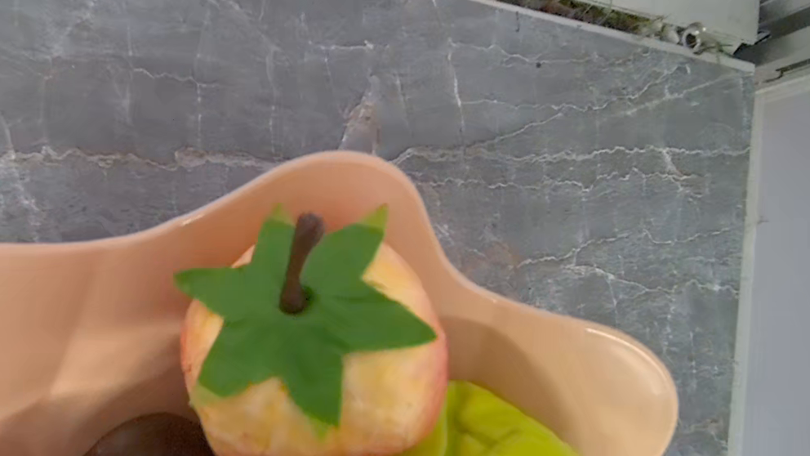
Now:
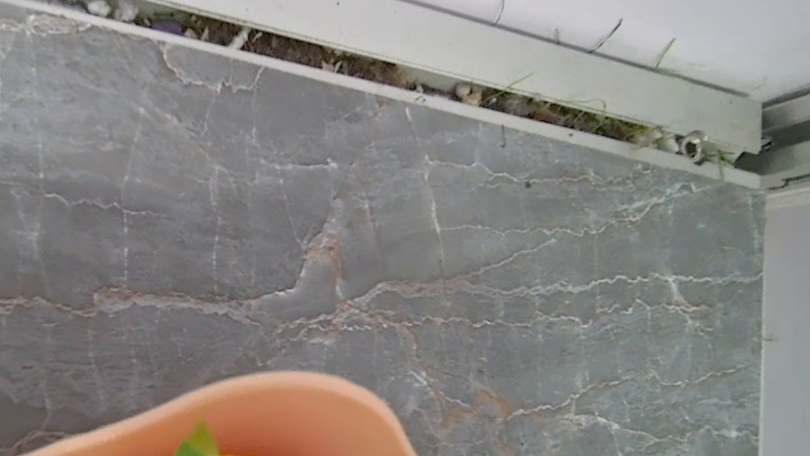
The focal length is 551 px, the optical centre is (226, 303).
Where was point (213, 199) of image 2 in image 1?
[269, 75]
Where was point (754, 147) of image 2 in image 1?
[750, 39]
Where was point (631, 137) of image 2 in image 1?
[635, 28]
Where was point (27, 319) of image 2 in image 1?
[122, 172]
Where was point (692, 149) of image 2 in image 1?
[692, 41]
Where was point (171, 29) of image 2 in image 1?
out of view
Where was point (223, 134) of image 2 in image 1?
[277, 18]
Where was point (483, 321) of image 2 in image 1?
[498, 183]
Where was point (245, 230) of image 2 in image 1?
[296, 101]
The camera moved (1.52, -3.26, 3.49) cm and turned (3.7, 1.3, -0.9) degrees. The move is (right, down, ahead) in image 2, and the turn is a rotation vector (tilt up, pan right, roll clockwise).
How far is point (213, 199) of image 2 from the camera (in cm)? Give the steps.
Same point in image 1: (269, 75)
Lens distortion: small, but non-square pixels can throw off triangulation
Estimated depth: about 15.8 cm
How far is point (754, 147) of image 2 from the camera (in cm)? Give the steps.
Same point in image 1: (750, 39)
Lens distortion: small, but non-square pixels can throw off triangulation
Estimated depth: about 23.6 cm
